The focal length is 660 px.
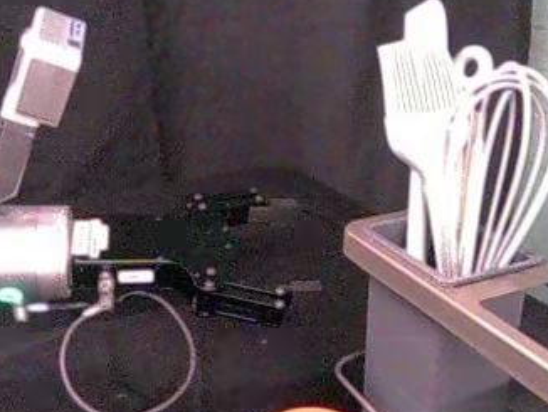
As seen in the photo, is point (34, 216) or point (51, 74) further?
point (34, 216)

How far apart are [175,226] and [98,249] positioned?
0.054m

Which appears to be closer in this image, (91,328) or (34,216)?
(34,216)

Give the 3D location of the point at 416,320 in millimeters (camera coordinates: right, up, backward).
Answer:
(62, -51, -294)

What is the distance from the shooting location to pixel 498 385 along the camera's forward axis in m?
0.299

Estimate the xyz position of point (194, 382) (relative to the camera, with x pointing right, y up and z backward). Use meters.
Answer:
(-0.057, -0.125, -0.464)

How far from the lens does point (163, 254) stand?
39.8cm

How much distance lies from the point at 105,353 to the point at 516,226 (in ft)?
1.074

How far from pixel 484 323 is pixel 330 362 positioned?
0.881ft

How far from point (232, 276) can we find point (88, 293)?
0.311 ft

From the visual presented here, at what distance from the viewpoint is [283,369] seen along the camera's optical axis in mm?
483

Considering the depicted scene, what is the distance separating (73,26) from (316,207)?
1.697 ft

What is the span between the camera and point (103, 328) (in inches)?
20.57

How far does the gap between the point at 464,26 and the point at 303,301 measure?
0.490 meters

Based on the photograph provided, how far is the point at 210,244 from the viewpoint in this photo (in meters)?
0.413

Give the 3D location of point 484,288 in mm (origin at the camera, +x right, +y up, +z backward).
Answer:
(82, -32, -263)

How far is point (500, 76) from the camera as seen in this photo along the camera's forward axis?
25.8 cm

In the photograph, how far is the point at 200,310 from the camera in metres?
0.403

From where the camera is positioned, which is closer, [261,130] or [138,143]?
[138,143]

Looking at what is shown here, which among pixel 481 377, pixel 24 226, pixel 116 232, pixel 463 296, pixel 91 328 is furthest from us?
pixel 91 328

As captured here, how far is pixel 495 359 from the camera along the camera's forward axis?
0.236m

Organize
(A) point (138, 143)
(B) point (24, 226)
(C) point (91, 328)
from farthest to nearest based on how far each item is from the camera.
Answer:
(A) point (138, 143), (C) point (91, 328), (B) point (24, 226)

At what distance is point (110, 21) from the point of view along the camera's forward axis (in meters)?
0.762
